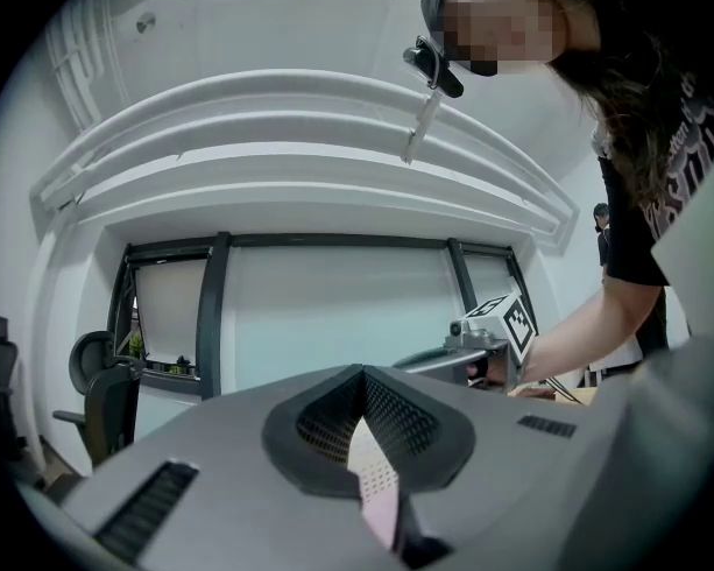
Q1. Quick one: depth of point (255, 372), in inches?
A1. 33.4 inches.

Q2. Roughly how far is point (377, 175) from point (372, 233) in the actual scene, in inches?
A2. 15.3 inches.

Q3. Distance from point (227, 275) to point (267, 205), in inches?
A3. 20.0 inches.

Q4. Do you think point (313, 180) or point (372, 233) is closer to the camera?
A4. Point (313, 180).

Q5. Can you tell how far point (285, 196) is from the camera, in inches?
A5. 32.7 inches.

Q6. Point (377, 175) or point (267, 205): which one is farther away from the camera?
A6. Point (377, 175).

Q7. Check: point (227, 275) nearer than 80 inches to camera?
A7. Yes.

Q8. Find the real distance, not the image one, between point (285, 196) and point (313, 180). Measure in inches.
A8. 8.2 inches.

